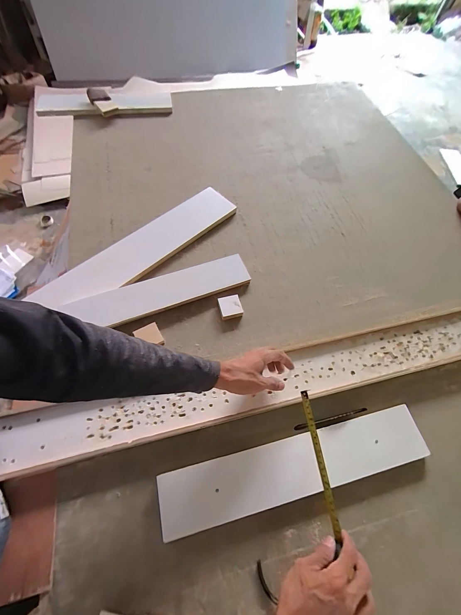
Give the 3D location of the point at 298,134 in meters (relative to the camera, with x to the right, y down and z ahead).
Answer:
(0.243, -0.622, 0.918)

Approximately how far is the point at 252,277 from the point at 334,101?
88.7cm

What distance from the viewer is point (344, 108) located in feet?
3.330

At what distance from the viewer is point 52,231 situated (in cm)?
174.5

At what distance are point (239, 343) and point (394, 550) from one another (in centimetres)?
44.4

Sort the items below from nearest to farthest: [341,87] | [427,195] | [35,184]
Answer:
1. [427,195]
2. [341,87]
3. [35,184]

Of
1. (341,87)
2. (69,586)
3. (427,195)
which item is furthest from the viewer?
(341,87)

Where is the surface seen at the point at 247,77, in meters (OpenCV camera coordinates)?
(0.148, -1.979, 2.204)

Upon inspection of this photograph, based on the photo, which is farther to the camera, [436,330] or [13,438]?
[436,330]

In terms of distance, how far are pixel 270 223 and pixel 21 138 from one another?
2.287 metres

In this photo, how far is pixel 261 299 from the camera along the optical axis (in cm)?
64.4

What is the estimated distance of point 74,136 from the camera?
89.3cm

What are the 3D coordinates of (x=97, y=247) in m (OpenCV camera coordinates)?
(-0.347, -0.158, 0.670)

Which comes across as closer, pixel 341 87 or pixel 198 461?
pixel 198 461

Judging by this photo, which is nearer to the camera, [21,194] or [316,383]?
[316,383]

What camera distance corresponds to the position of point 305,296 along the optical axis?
648mm

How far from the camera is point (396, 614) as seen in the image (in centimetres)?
40.1

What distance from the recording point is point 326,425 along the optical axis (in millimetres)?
501

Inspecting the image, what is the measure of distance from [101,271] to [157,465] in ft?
1.935

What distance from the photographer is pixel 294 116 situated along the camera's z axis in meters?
0.958

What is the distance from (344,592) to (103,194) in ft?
3.446

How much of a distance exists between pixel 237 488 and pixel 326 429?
19.9cm

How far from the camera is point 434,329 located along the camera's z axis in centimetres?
59.7
